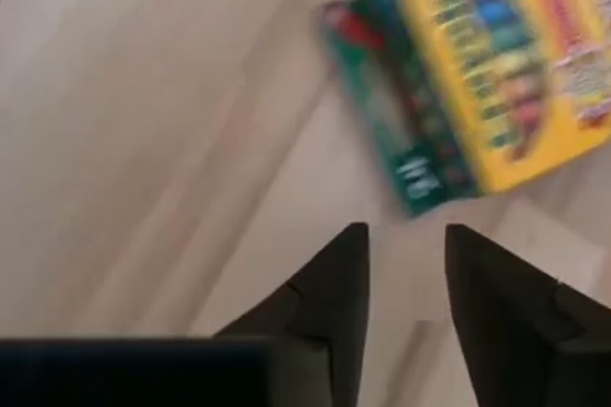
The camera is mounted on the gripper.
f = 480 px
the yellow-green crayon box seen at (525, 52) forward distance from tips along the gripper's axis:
46 millimeters.
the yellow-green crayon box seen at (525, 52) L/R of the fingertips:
Right.
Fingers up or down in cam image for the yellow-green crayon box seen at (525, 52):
Up.
